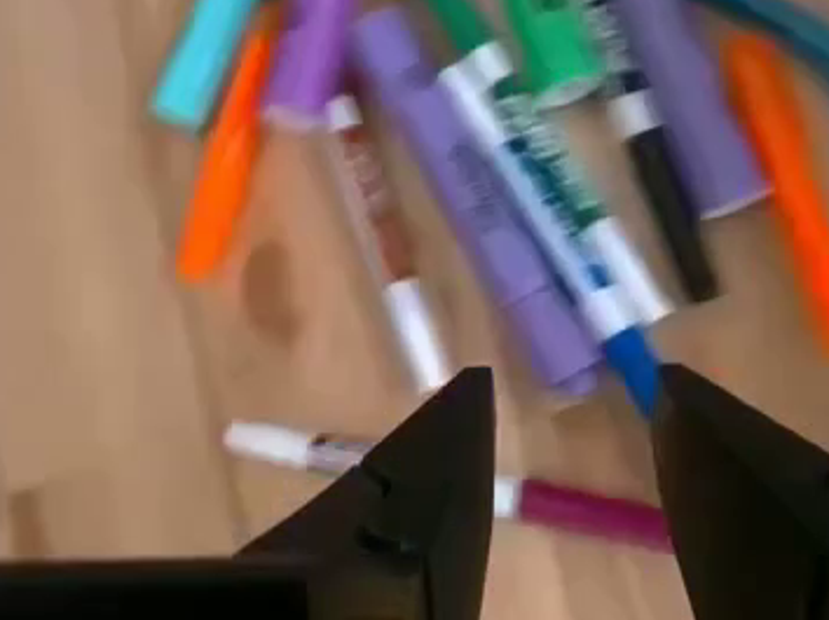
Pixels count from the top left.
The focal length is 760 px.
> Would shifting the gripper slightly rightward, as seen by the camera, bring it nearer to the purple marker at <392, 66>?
No
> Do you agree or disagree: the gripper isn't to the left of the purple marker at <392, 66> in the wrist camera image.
Agree
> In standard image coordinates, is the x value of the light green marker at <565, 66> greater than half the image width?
Yes
